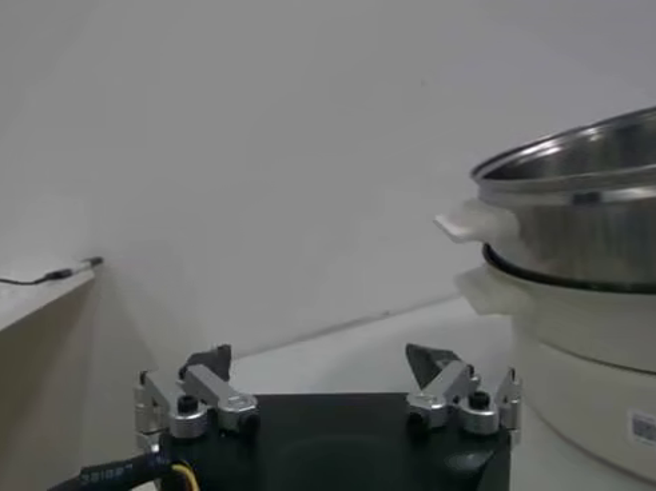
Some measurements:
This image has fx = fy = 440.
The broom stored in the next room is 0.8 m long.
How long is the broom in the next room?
0.8 m
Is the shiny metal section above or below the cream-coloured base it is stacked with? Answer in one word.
Above
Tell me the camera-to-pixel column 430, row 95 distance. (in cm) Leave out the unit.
63.3
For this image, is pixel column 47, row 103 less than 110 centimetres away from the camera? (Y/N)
Y.
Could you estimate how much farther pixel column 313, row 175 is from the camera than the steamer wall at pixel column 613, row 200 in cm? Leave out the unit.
39.6
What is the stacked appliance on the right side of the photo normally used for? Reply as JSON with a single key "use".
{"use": "cooking or steaming food"}
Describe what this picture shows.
A black robot gripper with two metal-jointed fingers is in front of a pale surface and a plain wall, with a cream and metal pot-like appliance on the right and a thin dark cable on a ledge at the left.
